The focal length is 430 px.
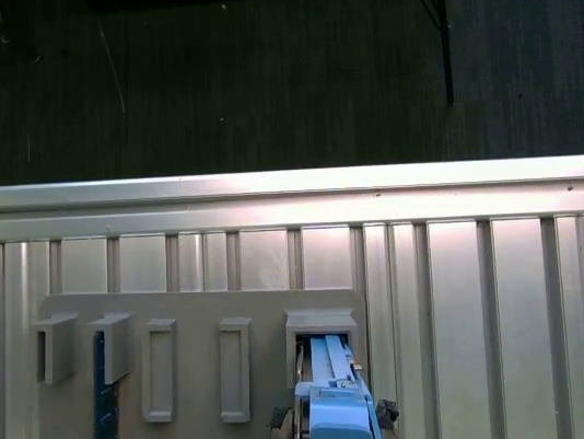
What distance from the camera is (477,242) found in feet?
0.898

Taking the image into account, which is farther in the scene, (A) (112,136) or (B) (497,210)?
(A) (112,136)

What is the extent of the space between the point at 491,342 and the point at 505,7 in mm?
1043

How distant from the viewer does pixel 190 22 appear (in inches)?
41.70

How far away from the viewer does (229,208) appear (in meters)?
0.272

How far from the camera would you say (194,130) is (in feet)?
3.449

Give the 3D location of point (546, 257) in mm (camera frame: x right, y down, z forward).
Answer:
(160, 24, 275)

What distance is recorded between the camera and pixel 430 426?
0.271 m

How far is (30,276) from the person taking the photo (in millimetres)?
271

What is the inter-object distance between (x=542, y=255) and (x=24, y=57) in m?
1.230

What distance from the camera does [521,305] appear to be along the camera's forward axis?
0.273 metres

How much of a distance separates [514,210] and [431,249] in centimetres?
5.7

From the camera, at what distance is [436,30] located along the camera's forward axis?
103.8 cm

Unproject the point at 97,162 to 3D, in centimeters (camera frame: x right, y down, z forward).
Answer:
(-48.4, -14.1, 105.9)

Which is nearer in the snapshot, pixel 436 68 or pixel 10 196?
pixel 10 196

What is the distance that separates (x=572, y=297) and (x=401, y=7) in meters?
0.957
